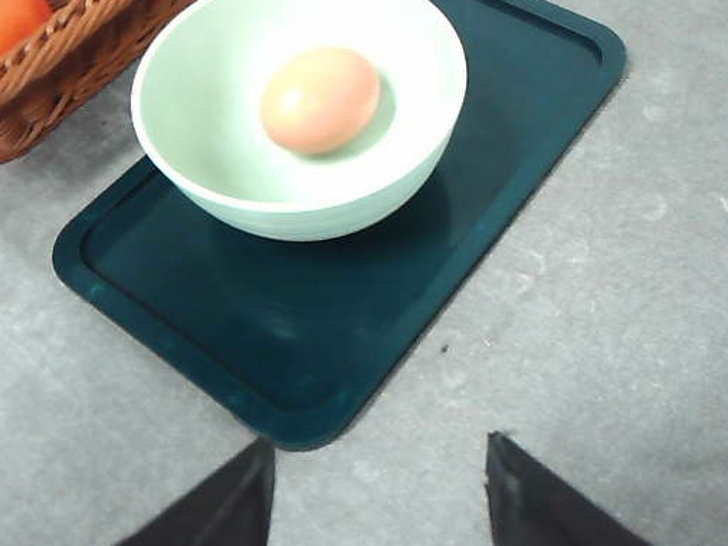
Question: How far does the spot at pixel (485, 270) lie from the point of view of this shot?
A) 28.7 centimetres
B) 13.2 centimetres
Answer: A

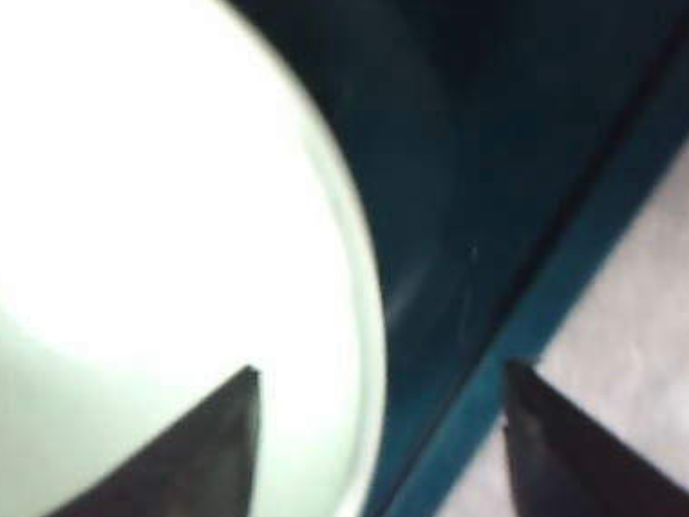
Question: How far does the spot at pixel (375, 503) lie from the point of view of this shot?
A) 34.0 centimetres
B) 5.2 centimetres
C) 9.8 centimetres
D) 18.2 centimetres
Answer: D

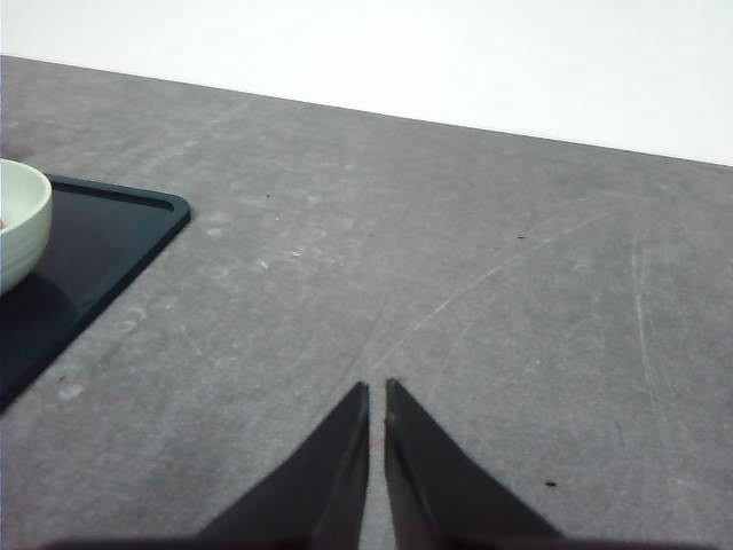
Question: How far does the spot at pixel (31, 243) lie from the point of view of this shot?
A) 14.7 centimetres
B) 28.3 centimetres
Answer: B

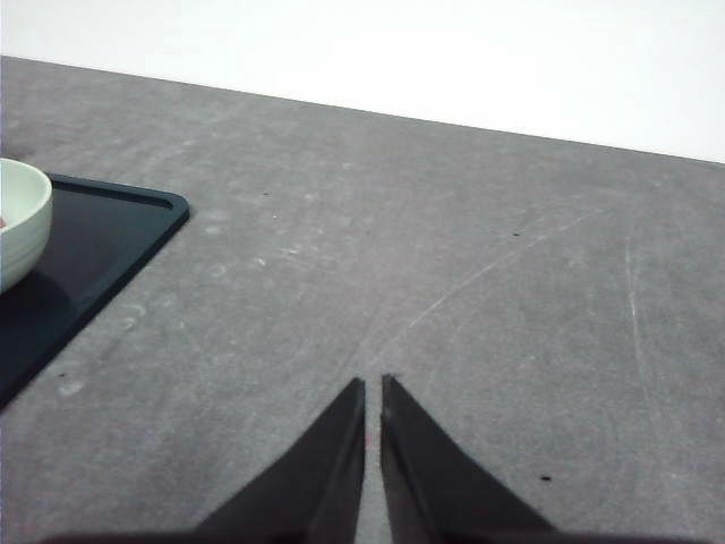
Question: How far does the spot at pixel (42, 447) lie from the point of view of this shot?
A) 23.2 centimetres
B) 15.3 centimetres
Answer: A

